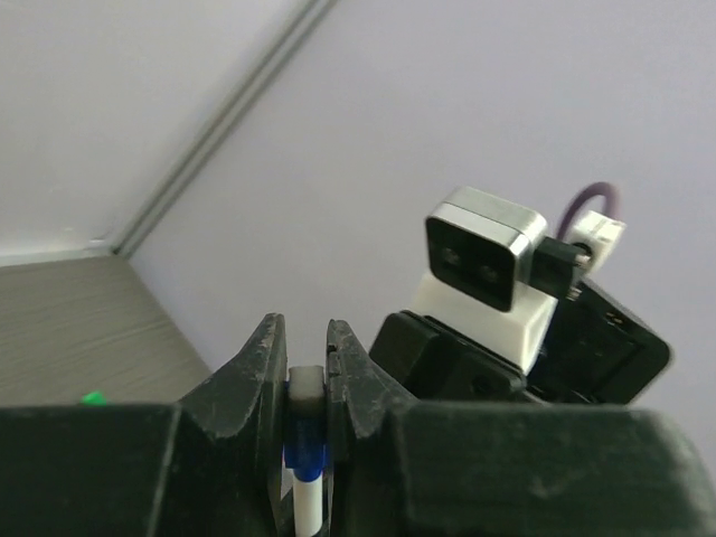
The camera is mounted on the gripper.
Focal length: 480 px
Estimate depth: the point at (422, 237). [cm] Leave out the unit.
68.8

Estimate depth: the point at (145, 97). [cm] Leave out the unit.
58.9

For the point at (558, 377) and the point at (574, 235), which is farther from the camera?
point at (558, 377)

What is the distance between the camera and the point at (341, 378) (cm)? Leave out the unit.
9.5

Tell me the distance between the camera and the point at (514, 385). [cm] Leave out the unit.
18.8

